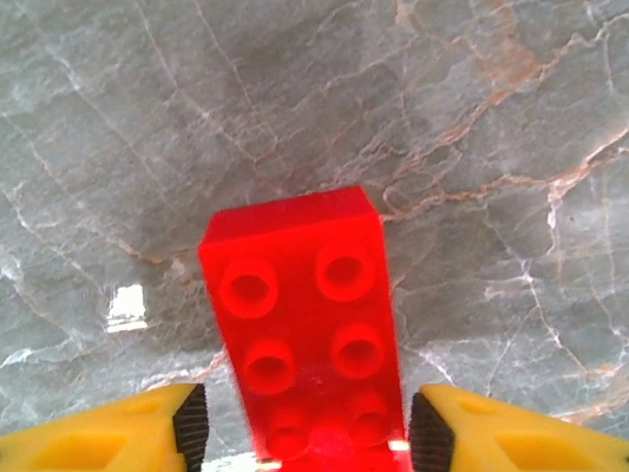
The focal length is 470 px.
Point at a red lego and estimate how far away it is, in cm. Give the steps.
Pixel: (296, 267)
Endpoints: (233, 367), (394, 341)
Apparent size = sqrt((394 - 233)^2 + (367 - 341)^2) = 163 px
True size: about 2.9 cm
Distance from the camera = focal length * true size / apparent size = 470 * 2.9 / 163 = 8.4 cm
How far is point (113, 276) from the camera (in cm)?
9.9
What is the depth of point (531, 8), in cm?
8.4
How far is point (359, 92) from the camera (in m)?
0.088
